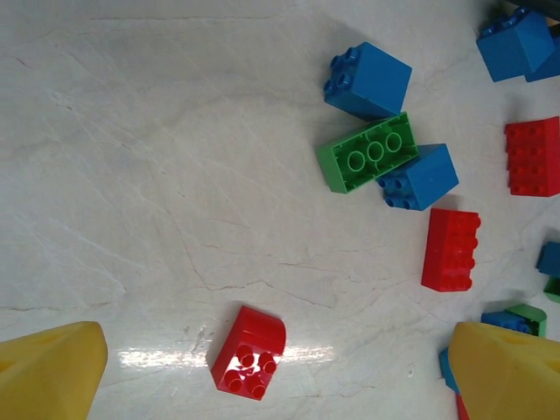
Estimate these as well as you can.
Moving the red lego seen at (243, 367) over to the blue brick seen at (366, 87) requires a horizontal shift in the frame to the right.
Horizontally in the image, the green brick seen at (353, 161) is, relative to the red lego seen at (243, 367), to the right.
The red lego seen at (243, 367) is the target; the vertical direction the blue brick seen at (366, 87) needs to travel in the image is down.
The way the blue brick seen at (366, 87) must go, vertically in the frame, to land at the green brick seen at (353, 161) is down.
